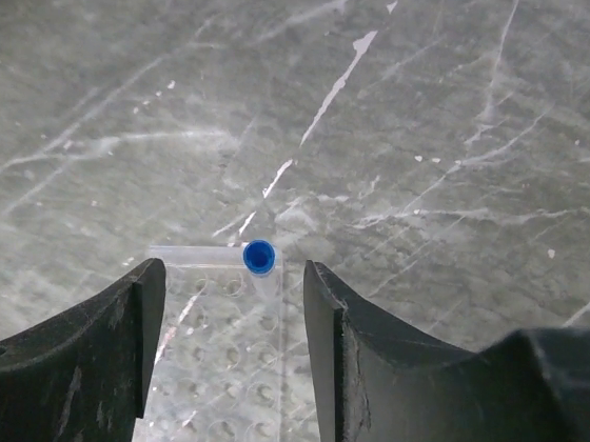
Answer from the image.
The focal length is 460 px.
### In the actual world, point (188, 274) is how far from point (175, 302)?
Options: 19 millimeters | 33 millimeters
19 millimeters

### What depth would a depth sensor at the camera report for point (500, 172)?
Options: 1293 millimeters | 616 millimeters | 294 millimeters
294 millimeters

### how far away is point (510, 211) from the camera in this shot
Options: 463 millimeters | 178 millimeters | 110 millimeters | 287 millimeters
287 millimeters

